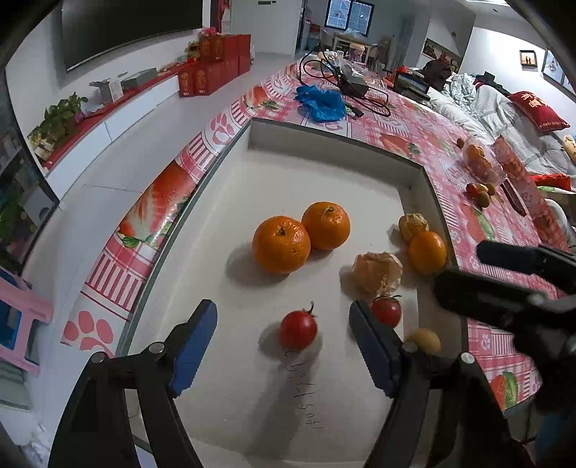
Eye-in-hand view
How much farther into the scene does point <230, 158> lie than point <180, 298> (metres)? 0.055
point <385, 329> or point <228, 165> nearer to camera point <385, 329>
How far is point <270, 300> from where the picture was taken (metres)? 0.142
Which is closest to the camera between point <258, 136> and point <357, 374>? point <357, 374>
